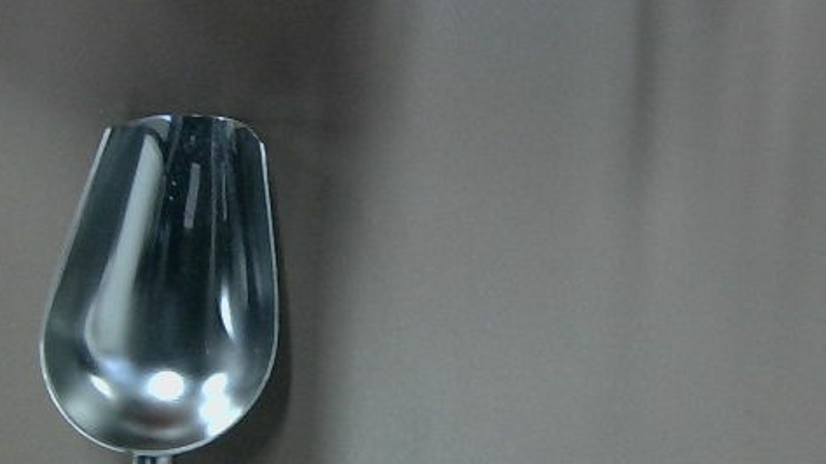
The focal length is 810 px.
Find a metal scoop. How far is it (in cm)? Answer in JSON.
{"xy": [161, 328], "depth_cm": 34.2}
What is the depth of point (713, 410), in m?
0.365
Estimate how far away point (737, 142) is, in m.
0.363
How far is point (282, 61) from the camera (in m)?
0.367
